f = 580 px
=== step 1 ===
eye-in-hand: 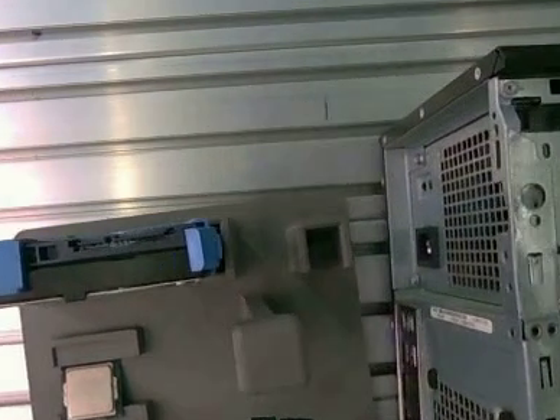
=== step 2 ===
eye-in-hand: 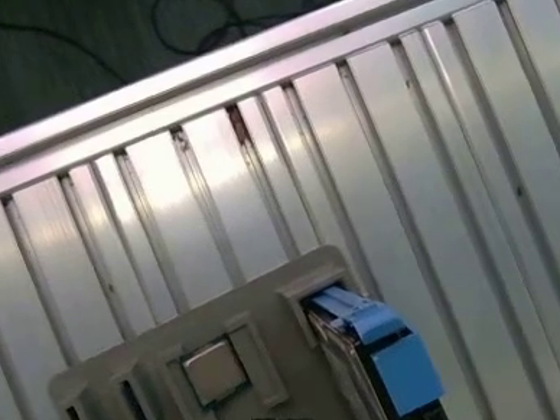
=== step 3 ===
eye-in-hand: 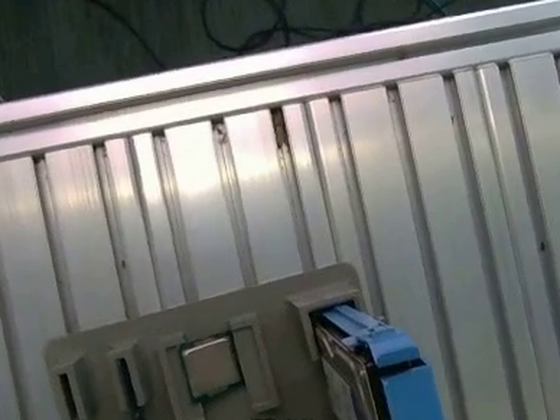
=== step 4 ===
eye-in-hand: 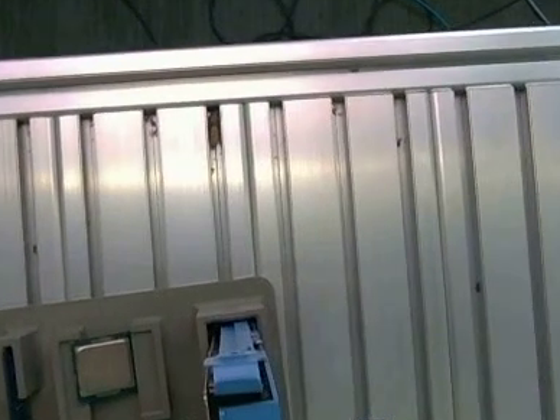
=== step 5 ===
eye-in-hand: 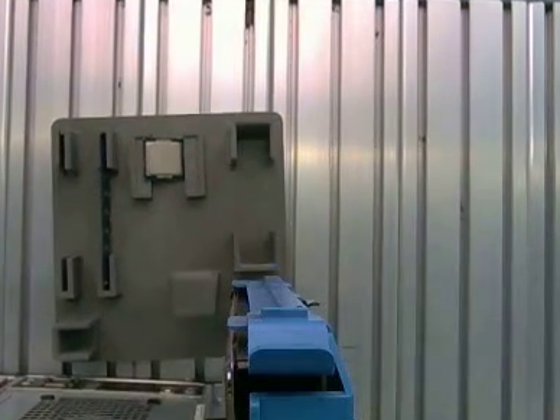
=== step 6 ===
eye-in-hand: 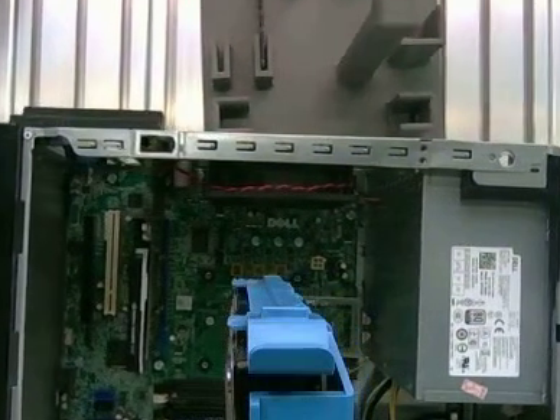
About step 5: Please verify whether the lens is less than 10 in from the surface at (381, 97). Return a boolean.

false

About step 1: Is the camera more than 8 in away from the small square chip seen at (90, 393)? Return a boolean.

true

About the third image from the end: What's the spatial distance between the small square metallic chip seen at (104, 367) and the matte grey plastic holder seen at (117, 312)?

1.3 in

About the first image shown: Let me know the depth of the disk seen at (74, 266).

8.5 in

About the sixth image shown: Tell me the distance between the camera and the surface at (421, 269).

13.7 in

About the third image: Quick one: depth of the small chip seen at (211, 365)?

13.9 in

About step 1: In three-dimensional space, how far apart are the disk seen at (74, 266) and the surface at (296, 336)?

3.6 in

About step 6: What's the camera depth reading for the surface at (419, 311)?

13.7 in

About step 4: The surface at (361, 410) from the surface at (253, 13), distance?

40.2 in

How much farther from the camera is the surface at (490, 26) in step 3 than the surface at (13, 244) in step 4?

2.2 in

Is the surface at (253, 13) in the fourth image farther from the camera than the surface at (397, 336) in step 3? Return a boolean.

true

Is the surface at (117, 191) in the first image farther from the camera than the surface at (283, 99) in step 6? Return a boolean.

false

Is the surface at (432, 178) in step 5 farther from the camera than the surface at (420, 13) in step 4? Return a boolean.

false

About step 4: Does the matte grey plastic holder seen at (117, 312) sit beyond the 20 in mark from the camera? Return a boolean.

false

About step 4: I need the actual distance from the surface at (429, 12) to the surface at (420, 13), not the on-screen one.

0.7 in

